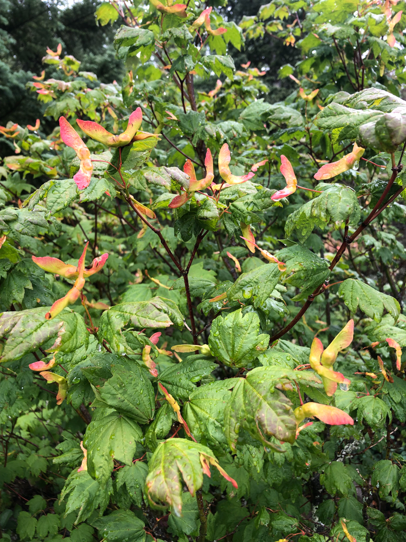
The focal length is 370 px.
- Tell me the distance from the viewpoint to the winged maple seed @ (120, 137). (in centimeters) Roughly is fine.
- Somewhere near 29 cm.
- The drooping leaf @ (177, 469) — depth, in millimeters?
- The camera is 248 mm from the drooping leaf @ (177, 469).
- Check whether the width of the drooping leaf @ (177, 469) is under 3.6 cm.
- Nope.
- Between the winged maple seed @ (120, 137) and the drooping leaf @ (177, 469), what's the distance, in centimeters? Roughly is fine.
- My estimate is 25 cm.
